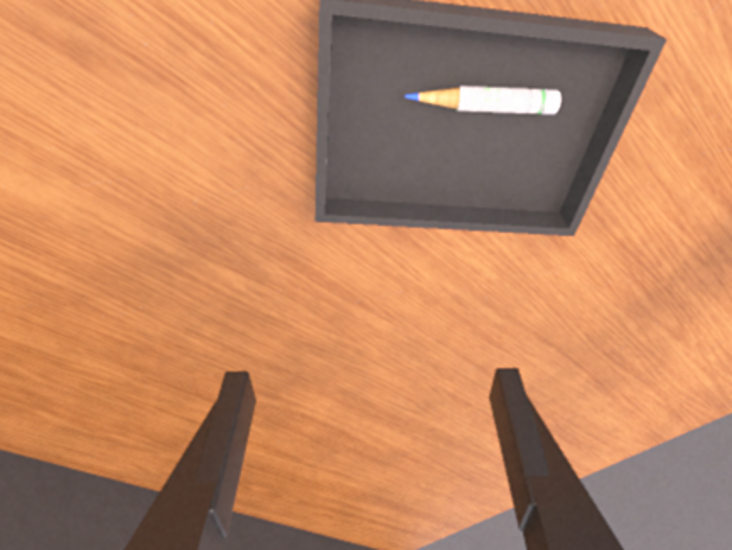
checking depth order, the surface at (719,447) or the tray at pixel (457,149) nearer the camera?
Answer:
tray at pixel (457,149)
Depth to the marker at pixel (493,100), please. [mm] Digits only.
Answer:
334
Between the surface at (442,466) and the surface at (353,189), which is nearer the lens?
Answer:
surface at (353,189)
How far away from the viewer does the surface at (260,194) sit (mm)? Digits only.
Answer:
402
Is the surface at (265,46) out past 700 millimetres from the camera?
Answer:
No.
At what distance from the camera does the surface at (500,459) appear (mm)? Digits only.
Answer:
732
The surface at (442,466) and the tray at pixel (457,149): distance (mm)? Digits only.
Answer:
542
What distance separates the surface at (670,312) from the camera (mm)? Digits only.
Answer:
519
